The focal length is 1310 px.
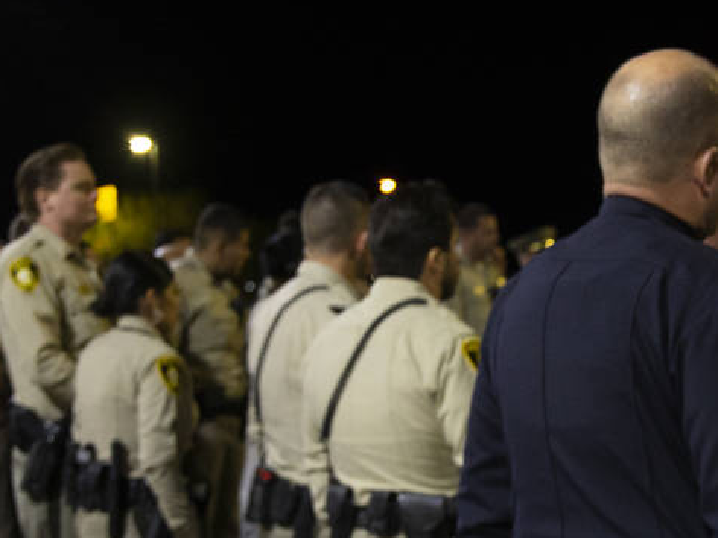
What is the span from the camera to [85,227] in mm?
6103

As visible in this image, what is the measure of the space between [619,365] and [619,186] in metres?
0.45

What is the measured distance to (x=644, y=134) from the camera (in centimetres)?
270

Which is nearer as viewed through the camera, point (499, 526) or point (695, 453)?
point (695, 453)

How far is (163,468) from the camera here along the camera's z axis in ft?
15.5

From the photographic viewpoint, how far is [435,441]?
3.68 m

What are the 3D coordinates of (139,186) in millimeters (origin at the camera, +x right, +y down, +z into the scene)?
(-8713, -3245, 54206)

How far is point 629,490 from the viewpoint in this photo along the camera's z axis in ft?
8.08

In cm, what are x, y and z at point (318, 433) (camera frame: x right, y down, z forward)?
(-12, 50, 395)

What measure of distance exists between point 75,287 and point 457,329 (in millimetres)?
2650

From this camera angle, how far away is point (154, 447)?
4.72 meters

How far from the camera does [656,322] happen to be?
2.45 m

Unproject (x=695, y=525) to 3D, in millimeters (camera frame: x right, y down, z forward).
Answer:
(641, 487, 2427)

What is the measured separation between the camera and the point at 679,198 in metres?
2.69

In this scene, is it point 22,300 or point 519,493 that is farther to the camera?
point 22,300

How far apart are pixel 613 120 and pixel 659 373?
604mm

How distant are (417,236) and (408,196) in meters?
0.19

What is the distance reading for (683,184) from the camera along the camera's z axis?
8.81 feet

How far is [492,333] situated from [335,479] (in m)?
1.22

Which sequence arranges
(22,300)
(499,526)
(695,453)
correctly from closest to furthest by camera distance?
(695,453) → (499,526) → (22,300)

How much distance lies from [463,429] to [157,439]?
1495mm

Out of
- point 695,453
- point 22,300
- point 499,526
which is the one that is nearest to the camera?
point 695,453
